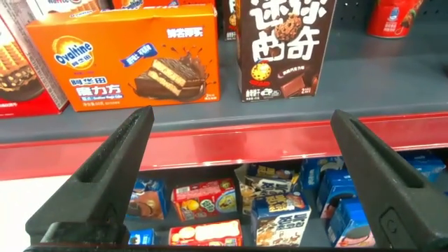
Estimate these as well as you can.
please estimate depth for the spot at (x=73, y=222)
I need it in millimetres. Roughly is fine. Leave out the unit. 64
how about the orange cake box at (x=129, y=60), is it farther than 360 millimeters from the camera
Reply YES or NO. NO.
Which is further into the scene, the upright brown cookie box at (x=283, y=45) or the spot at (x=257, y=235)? spot at (x=257, y=235)
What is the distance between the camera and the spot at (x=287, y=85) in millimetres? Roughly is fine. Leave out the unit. 268
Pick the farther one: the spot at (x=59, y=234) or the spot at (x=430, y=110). spot at (x=430, y=110)
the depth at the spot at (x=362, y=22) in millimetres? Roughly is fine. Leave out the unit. 479
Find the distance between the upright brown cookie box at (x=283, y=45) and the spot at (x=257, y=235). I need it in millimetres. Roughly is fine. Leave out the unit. 390
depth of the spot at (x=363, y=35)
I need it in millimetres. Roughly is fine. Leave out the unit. 443
